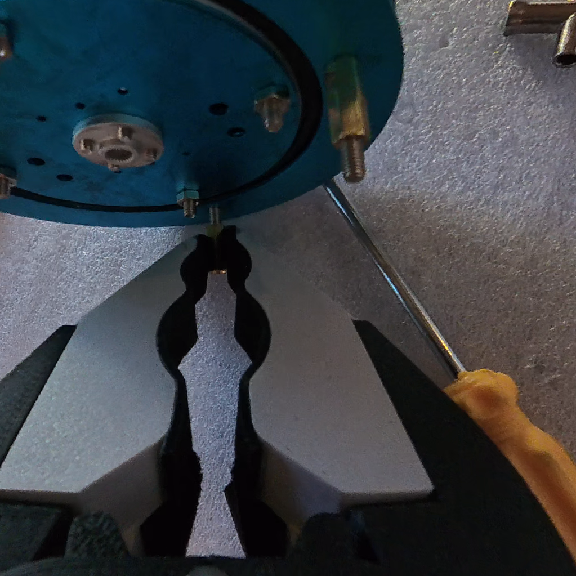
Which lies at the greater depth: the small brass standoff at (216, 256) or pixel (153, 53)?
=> My answer is the small brass standoff at (216, 256).
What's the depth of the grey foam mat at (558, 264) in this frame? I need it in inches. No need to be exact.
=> Around 5 inches.
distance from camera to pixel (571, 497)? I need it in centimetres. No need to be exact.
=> The camera is 10 centimetres from pixel (571, 497).
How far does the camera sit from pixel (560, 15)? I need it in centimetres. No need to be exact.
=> Around 13 centimetres.
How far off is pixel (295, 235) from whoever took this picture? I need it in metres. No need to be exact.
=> It's roughly 0.15 metres from the lens.
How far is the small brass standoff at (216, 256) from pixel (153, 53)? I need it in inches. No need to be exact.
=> Approximately 3 inches.
